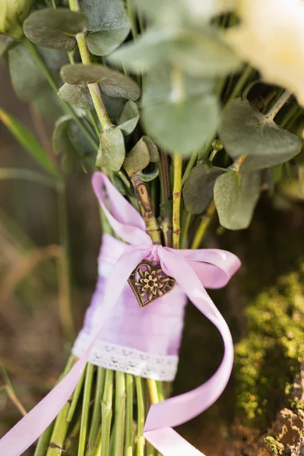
How long do you think the round green leaf at pixel 254,137 is? Reply in plain English.
=> Estimated 4.8 centimeters.
the lavender fabric wrap vs the round green leaf at pixel 254,137, which is further away
Reply in plain English.
=> The lavender fabric wrap lies farther out.
How long is the eucalyptus leaf at pixel 178,52 physically? Reply in plain English.
=> 6.1 centimeters or so.
Ignore everything else; how wide is the white lace trim? Reply in plain English.
=> About 1.7 centimeters.
Is the floral brooch ornament small enough across to fit a 8 centimeters opening? Reply YES or NO.
=> YES.
The eucalyptus leaf at pixel 178,52 and the white lace trim: which of them is farther from the lens? Reply in plain English.
=> The farther one is the white lace trim.
